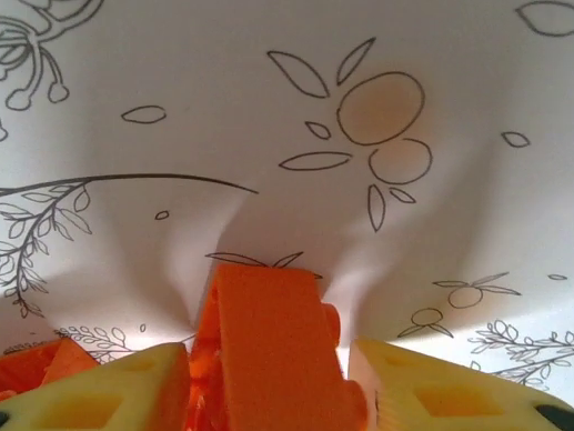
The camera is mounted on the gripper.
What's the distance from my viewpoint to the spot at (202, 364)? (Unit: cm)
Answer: ~9.1 cm
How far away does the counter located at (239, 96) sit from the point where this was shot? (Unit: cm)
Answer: ~6.3 cm
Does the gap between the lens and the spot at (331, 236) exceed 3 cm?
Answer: yes
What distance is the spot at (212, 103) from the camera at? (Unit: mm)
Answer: ~64 mm
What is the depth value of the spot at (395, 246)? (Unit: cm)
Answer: ~8.1 cm
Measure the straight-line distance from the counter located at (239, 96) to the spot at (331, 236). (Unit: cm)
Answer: ~3.1 cm
